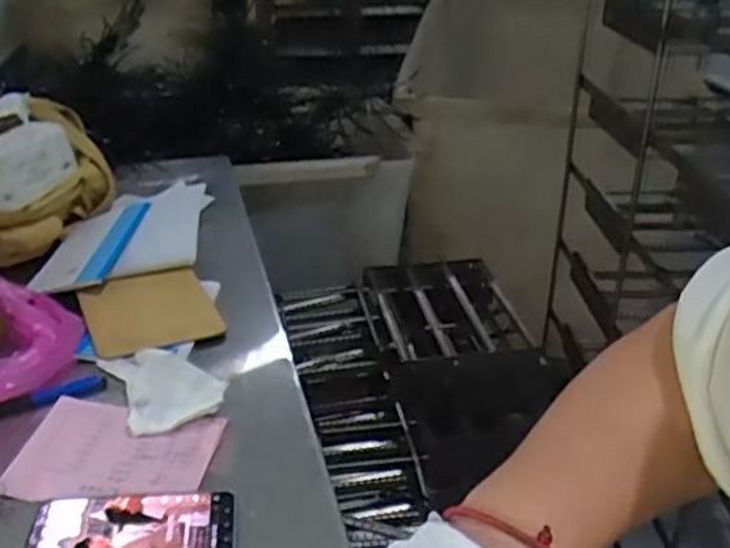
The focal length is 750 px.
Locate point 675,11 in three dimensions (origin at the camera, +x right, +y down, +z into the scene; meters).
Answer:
(0.487, -0.413, 1.197)

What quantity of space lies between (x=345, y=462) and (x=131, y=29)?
0.86 m

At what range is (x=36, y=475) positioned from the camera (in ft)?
2.09

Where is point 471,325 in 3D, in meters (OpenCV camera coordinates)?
(0.203, 0.099, 1.441)

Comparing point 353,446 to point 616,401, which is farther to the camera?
point 353,446

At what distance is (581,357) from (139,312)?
3.207 ft

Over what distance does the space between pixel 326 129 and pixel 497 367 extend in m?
0.66

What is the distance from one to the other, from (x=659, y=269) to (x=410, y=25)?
5.620 feet

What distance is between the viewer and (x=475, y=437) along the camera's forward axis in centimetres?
135.3

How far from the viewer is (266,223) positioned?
148.2 centimetres

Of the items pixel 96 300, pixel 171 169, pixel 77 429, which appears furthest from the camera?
pixel 171 169

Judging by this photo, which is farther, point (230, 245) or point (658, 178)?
point (658, 178)

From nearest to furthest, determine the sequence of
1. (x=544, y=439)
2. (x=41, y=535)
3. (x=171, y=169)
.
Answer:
1. (x=544, y=439)
2. (x=41, y=535)
3. (x=171, y=169)

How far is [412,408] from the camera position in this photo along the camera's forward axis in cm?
132.2

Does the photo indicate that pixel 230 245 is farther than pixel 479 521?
Yes

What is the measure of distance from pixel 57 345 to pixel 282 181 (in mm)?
722

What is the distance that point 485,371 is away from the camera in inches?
50.28

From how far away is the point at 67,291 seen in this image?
0.85 m

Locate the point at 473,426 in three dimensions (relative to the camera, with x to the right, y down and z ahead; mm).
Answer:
(194, 273, 1344)

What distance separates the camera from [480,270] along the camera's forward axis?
1.52 m

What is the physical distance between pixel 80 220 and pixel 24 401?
1.273 ft

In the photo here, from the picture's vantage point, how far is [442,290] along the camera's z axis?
1.53 metres

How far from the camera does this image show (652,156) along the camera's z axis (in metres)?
1.15
